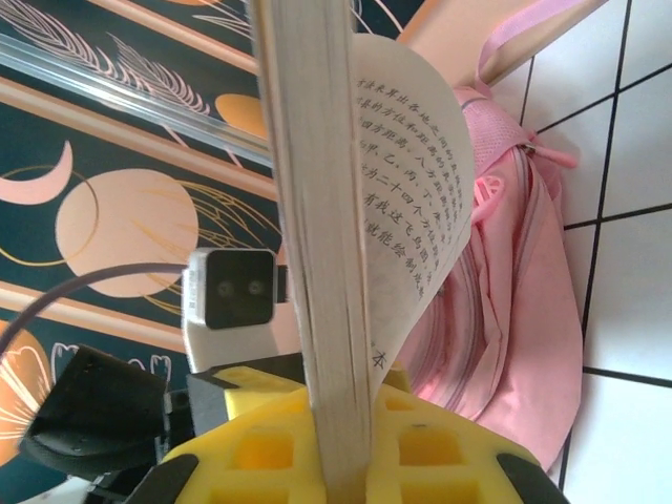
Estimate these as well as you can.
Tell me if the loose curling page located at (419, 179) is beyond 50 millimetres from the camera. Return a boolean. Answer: True
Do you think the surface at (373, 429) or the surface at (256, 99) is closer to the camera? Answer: the surface at (373, 429)
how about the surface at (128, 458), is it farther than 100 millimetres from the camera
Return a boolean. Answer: True
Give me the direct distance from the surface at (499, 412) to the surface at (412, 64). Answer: My estimate is 260 millimetres.
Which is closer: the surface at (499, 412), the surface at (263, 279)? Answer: Should be the surface at (263, 279).
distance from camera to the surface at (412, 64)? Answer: It's roughly 108 millimetres from the lens.
